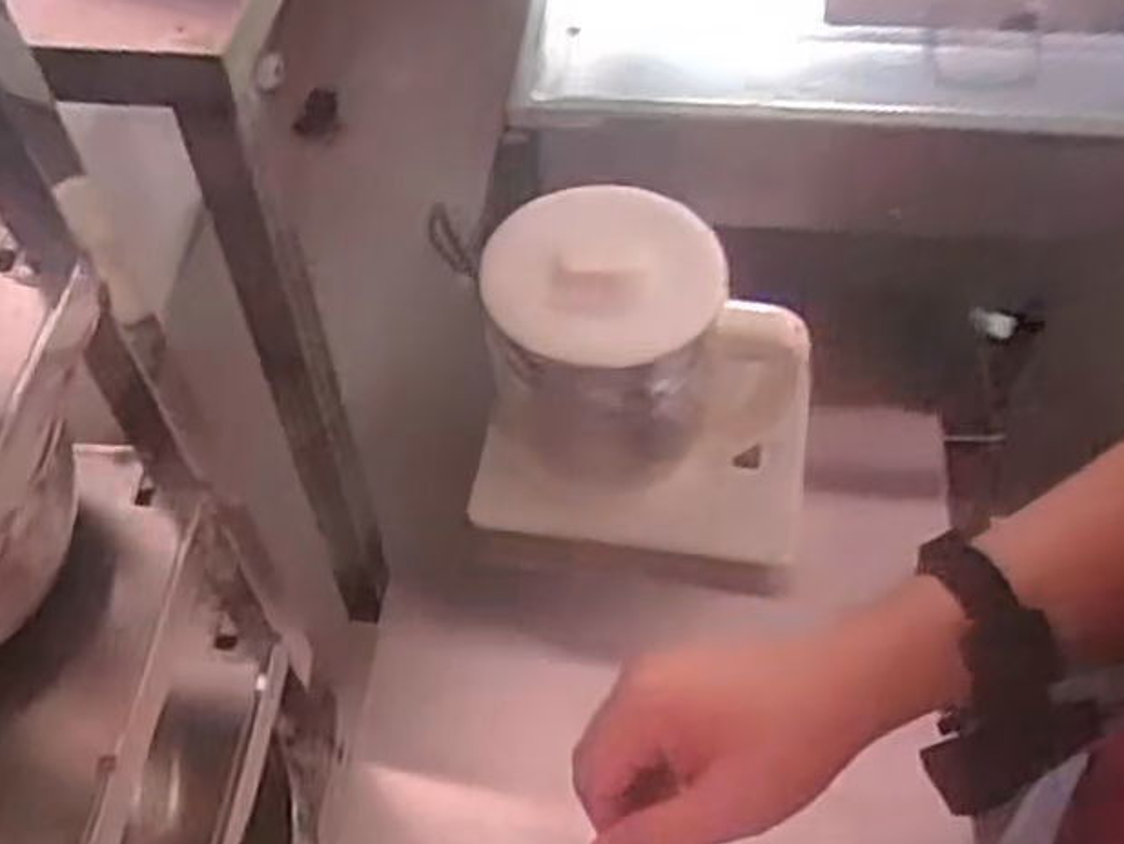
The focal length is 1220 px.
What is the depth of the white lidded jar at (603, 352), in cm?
82.7
